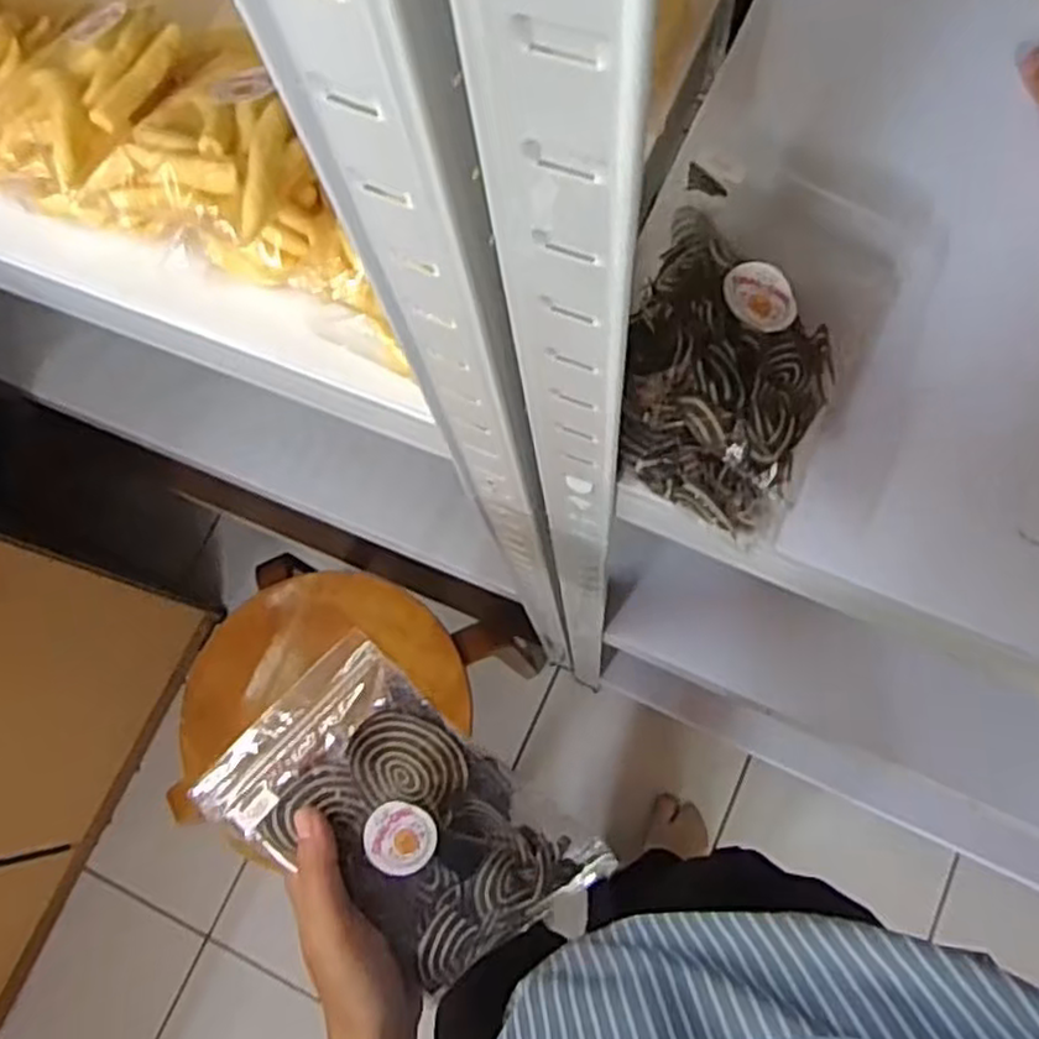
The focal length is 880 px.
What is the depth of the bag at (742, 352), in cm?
34.2
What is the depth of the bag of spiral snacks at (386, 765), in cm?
37.8
